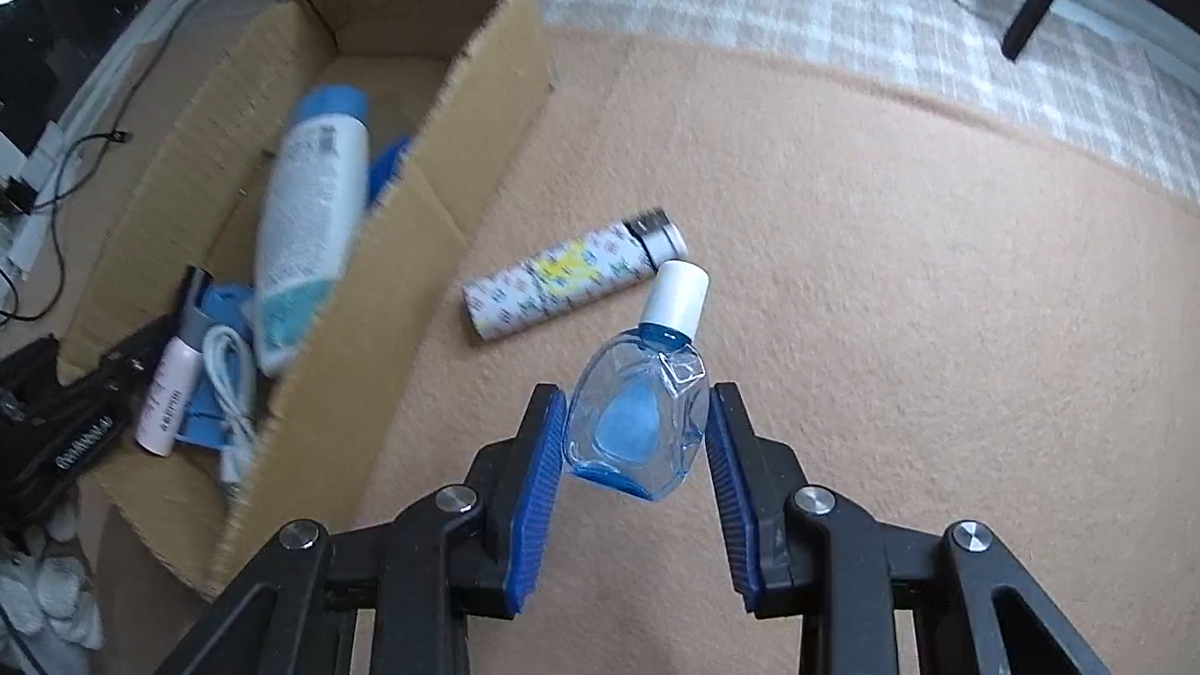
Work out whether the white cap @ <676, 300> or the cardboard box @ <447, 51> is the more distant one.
Of the white cap @ <676, 300> and the cardboard box @ <447, 51>, the one with the larger depth is the cardboard box.
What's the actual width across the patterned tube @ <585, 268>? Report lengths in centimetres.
The breadth of the patterned tube @ <585, 268> is about 2.4 centimetres.
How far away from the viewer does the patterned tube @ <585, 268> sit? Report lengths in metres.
From where the picture was taken, the patterned tube @ <585, 268> is about 0.189 metres away.
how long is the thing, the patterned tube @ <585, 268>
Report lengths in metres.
From one end to the other, the patterned tube @ <585, 268> is roughly 0.081 metres.
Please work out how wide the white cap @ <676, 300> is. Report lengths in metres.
The estimated width of the white cap @ <676, 300> is 0.014 metres.
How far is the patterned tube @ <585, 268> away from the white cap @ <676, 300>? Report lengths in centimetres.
Taking depth into account, the patterned tube @ <585, 268> and the white cap @ <676, 300> are 6.6 centimetres apart.
